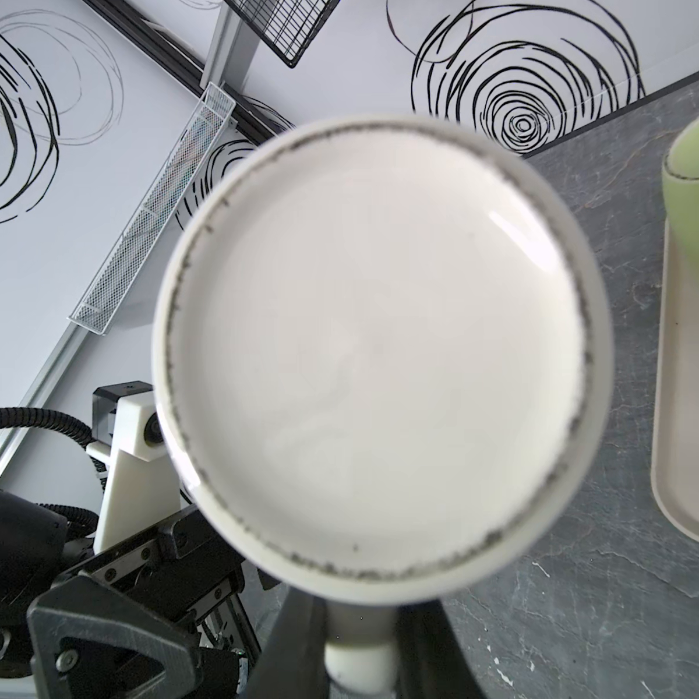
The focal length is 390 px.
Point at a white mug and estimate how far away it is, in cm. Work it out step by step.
Location: (385, 331)
Edge pixels: (213, 525), (551, 189)
Size in pixels = √((551 − 213)² + (525 − 189)²) = 477 px
Actual size ≈ 6.9 cm
Depth = focal length × actual size / size in pixels = 390 × 6.9 / 477 = 5.6 cm
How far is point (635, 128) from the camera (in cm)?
41.8
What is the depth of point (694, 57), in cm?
40.8
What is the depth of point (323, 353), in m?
0.060
